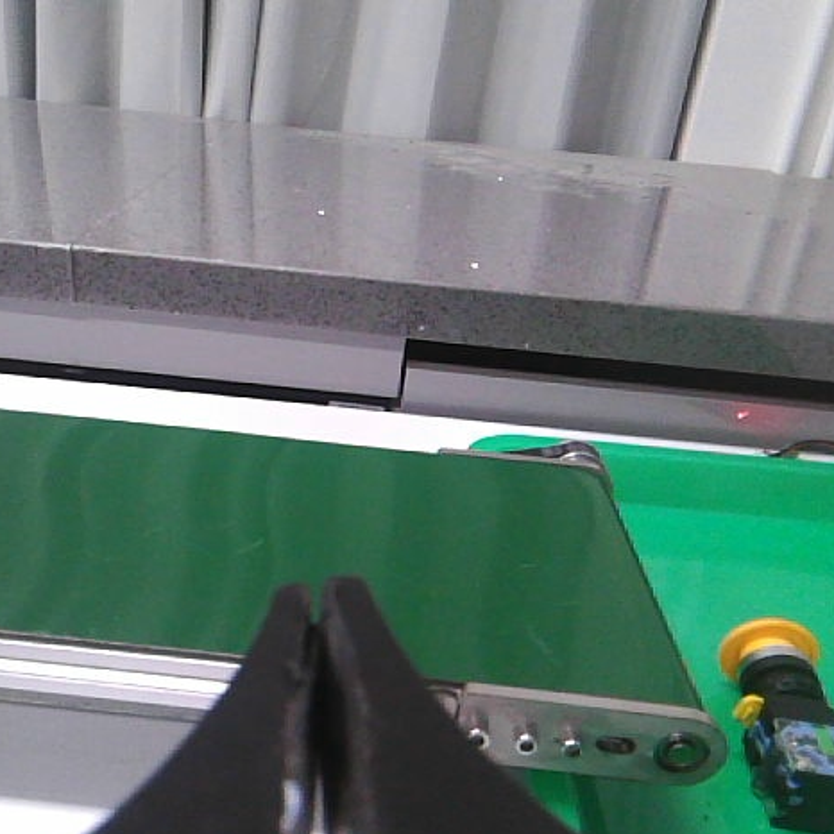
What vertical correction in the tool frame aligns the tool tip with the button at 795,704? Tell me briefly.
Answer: Around 14.5cm down, I think.
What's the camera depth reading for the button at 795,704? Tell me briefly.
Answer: It's 32.7cm away.
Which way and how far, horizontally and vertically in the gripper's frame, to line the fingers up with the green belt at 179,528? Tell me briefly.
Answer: It's 5.7cm left and 9.0cm down.
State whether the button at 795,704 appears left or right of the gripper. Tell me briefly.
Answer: I'd say right.
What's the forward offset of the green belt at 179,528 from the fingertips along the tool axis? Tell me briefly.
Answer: 20.1cm.
